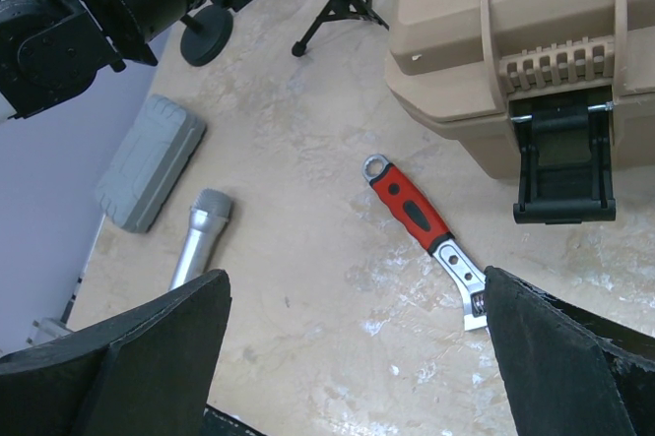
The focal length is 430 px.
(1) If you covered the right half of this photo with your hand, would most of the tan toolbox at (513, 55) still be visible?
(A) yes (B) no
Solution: (B) no
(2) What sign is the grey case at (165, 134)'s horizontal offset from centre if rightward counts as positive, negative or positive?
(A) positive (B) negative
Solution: (B) negative
